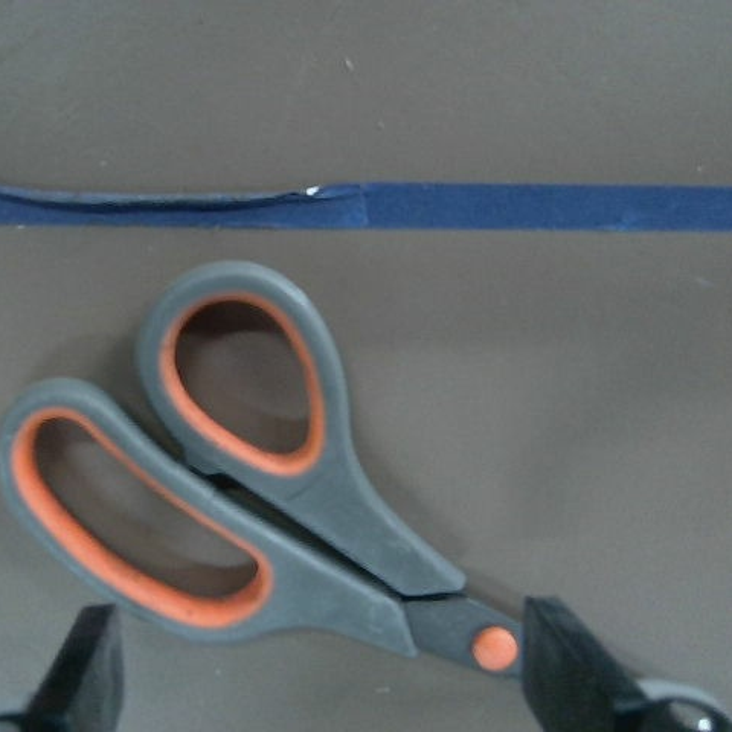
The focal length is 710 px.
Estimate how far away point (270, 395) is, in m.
0.159
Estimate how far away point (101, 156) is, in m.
0.149
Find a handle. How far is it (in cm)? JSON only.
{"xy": [298, 587], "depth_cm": 15.7}
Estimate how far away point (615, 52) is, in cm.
15.2
